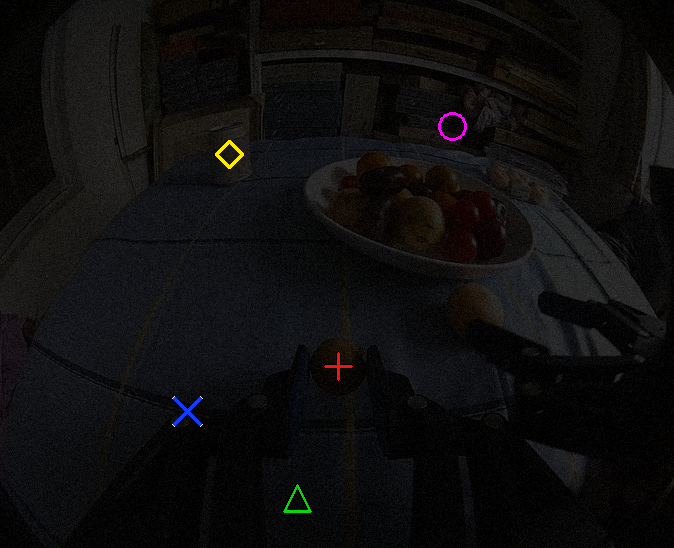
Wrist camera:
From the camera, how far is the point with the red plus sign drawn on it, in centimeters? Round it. 12cm
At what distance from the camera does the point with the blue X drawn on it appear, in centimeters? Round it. 12cm
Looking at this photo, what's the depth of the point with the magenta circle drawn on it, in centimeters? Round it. 106cm
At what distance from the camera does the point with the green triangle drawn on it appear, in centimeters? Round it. 10cm
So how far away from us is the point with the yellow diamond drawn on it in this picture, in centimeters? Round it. 31cm
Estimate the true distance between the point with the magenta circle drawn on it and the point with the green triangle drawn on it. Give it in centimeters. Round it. 147cm
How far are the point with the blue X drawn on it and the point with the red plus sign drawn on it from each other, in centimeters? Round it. 10cm
